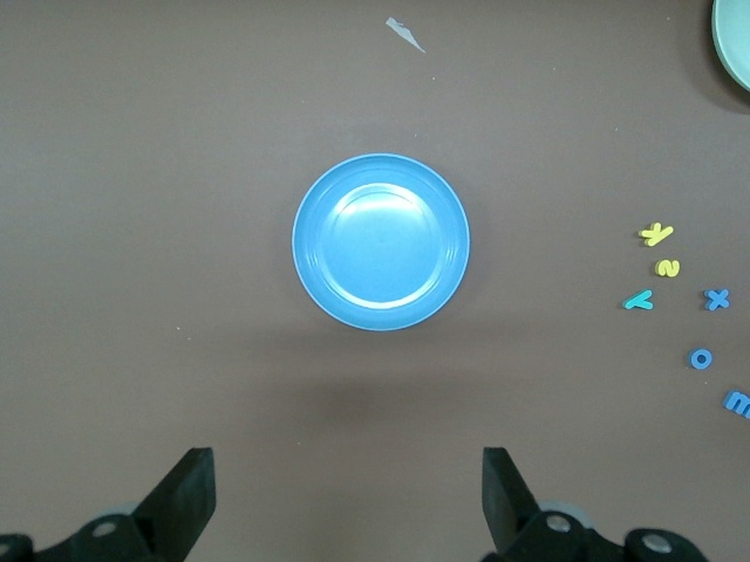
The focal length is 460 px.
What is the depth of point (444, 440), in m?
0.560
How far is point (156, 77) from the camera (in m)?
0.505
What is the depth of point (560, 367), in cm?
55.0
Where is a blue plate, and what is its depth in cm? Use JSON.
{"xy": [381, 225], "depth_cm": 52.0}
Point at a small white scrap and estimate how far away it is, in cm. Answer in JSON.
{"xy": [396, 26], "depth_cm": 50.1}
